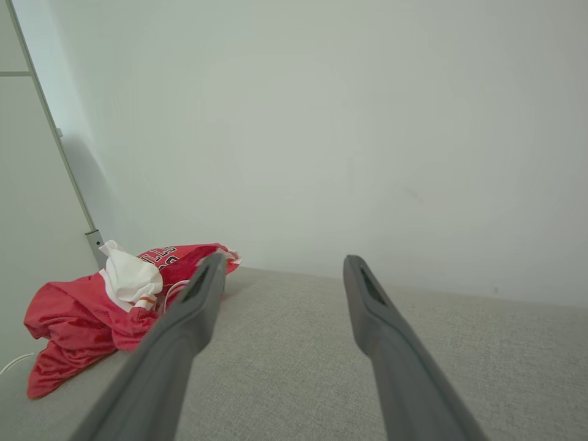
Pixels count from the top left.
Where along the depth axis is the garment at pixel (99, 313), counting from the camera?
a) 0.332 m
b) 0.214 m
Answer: a)
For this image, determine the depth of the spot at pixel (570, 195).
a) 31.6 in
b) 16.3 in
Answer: b)
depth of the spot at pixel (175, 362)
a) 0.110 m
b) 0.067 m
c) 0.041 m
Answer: b)
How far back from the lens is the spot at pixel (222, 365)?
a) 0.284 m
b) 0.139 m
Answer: a)
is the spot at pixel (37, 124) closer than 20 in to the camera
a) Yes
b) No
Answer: b)
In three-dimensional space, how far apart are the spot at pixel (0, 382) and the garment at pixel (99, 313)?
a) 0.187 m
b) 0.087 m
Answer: a)
